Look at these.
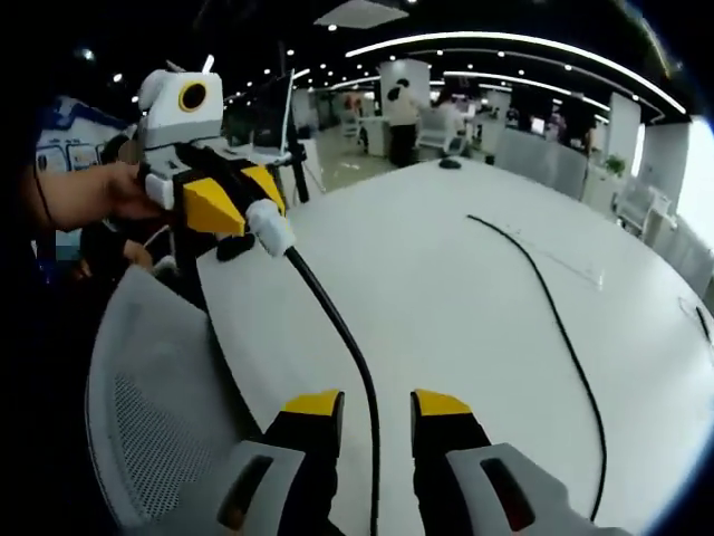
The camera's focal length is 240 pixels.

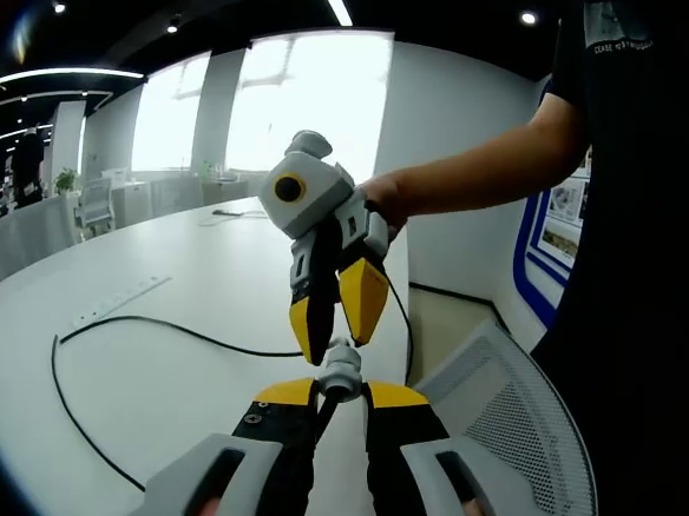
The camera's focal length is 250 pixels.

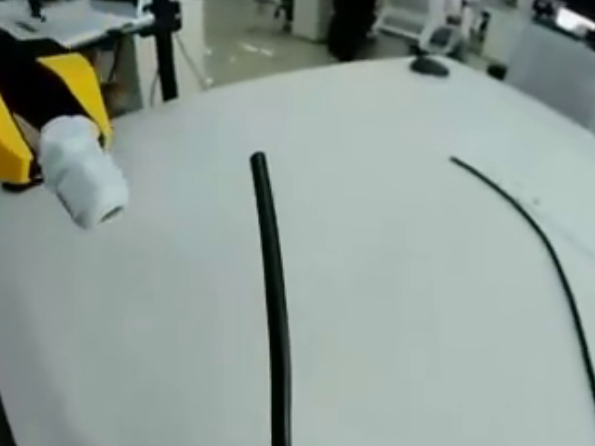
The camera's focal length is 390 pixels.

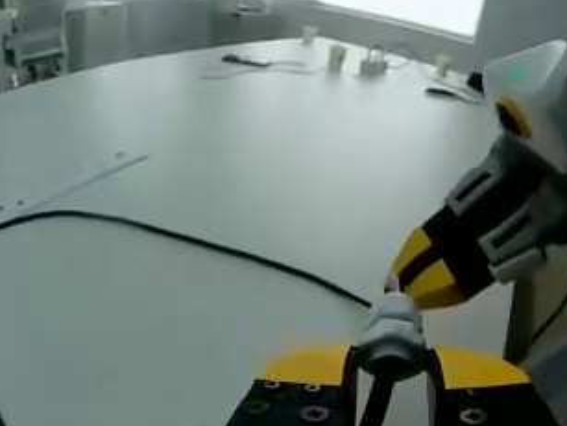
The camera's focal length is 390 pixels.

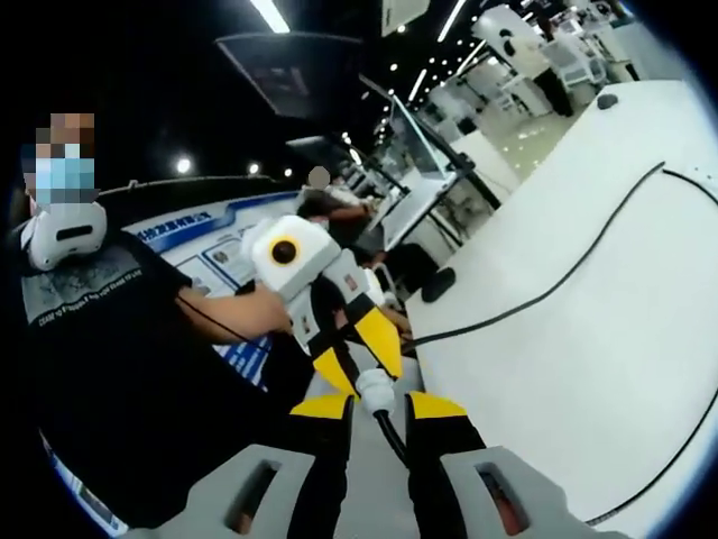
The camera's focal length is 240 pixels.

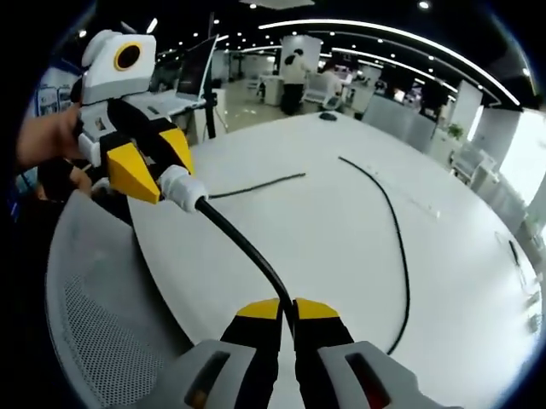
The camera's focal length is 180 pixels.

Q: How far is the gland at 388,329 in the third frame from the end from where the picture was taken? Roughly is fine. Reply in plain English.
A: The depth at the gland at 388,329 in the third frame from the end is 0.1 m.
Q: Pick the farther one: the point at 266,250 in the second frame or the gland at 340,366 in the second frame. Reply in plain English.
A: Of the point at 266,250 in the second frame and the gland at 340,366 in the second frame, the one with the larger depth is the point at 266,250 in the second frame.
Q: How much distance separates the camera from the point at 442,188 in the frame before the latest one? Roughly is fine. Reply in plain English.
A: From where the picture was taken, the point at 442,188 in the frame before the latest one is about 0.5 m away.
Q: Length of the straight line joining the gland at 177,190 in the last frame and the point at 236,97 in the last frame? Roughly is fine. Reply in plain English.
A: From the gland at 177,190 in the last frame to the point at 236,97 in the last frame it is 5.1 m.
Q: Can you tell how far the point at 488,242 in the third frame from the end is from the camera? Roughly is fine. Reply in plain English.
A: The distance from the camera to the point at 488,242 in the third frame from the end comes out to 0.2 m.
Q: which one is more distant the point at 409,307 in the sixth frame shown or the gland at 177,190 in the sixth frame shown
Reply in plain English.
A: Measured from the camera, the farther of the point at 409,307 in the sixth frame shown and the gland at 177,190 in the sixth frame shown is the point at 409,307 in the sixth frame shown.
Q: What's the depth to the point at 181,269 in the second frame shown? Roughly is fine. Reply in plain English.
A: The point at 181,269 in the second frame shown lies at roughly 0.6 m from the camera.
